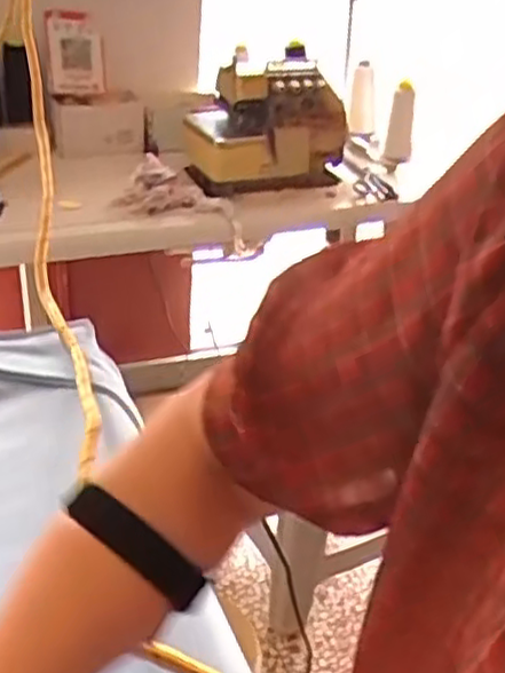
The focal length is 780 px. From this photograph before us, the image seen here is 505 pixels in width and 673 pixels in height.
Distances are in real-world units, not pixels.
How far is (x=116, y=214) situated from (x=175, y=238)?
12.5 cm

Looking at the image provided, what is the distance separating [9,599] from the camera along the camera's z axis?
365 millimetres

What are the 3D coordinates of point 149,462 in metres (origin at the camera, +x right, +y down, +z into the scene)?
(-0.054, 0.067, 0.405)

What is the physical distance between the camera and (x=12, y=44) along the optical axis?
1.628 meters

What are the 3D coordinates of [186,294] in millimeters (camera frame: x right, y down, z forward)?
(-194, -121, 2282)

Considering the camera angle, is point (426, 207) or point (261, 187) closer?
point (426, 207)

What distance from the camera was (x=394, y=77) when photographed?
2067 millimetres

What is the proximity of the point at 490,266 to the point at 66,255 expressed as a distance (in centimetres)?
133.4

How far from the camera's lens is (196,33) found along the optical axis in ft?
8.285

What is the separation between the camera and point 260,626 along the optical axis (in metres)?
1.579

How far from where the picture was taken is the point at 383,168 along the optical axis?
1.895 meters

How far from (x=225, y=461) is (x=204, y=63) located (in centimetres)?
217.9

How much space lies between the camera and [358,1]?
80.27 inches

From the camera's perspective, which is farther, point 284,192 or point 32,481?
point 284,192

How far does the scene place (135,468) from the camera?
406 millimetres

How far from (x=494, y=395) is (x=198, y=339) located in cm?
202.8

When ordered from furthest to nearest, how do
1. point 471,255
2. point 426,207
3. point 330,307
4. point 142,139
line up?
point 142,139, point 330,307, point 426,207, point 471,255

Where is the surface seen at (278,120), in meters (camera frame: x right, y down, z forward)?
(0.056, -0.456, 1.678)

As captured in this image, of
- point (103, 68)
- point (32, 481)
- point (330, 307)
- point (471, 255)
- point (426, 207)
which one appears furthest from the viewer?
point (103, 68)

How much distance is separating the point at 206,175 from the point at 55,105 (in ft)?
1.363

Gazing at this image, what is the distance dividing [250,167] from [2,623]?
4.528ft

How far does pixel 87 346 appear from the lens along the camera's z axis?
0.959 meters

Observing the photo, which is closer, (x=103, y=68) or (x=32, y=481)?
(x=32, y=481)
